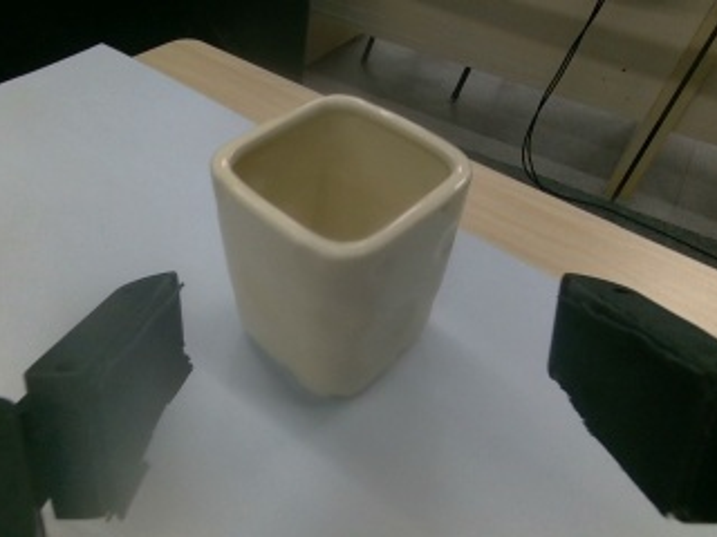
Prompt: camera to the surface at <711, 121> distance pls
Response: ~1.195 m

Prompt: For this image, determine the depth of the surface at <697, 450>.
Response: ~0.070 m

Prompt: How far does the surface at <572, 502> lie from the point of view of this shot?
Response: ~0.213 m

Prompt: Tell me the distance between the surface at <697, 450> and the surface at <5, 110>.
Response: ~0.488 m

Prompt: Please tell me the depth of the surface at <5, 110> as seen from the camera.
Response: ~0.382 m

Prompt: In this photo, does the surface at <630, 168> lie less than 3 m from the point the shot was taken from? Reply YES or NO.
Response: YES

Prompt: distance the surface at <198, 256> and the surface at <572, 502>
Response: ~0.230 m

